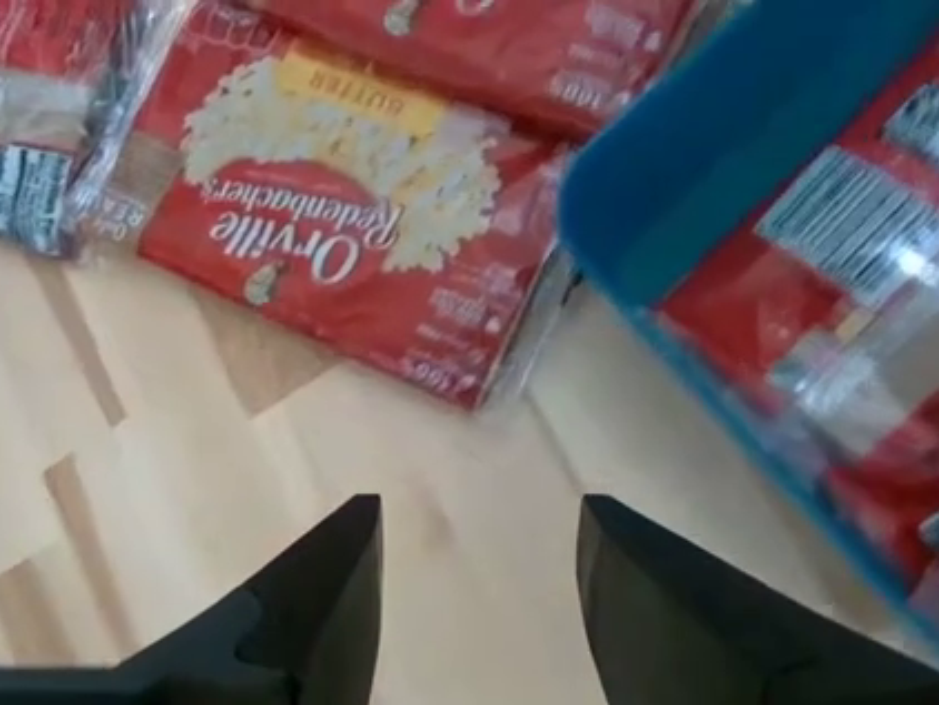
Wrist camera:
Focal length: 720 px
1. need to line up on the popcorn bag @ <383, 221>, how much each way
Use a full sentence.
For the TCP to aim directly at the popcorn bag @ <383, 221>, the required in-plane correction is 2.0 cm left and 2.6 cm up.
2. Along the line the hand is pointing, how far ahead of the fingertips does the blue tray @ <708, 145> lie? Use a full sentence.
The approach depth from the fingertips to the blue tray @ <708, 145> is about 11.5 cm.
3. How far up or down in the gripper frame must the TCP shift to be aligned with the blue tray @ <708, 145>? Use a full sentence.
Aligning the fingers with the blue tray @ <708, 145>, as seen in the wrist camera, takes a vertical move of 5.3 cm up.
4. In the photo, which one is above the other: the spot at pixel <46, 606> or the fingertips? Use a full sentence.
The fingertips appear above the spot at pixel <46, 606> in the photo.
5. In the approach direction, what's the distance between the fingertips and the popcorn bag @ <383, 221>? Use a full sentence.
The forward distance from the fingertips along the gripper's pointing direction to the popcorn bag @ <383, 221> is 17.2 cm.
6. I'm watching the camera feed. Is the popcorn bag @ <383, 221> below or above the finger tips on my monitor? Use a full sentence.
The popcorn bag @ <383, 221> appears above the finger tips in the photo.
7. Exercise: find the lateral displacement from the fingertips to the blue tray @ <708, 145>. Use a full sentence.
The side offset from the fingertips to the blue tray @ <708, 145> works out to 7.2 cm right.
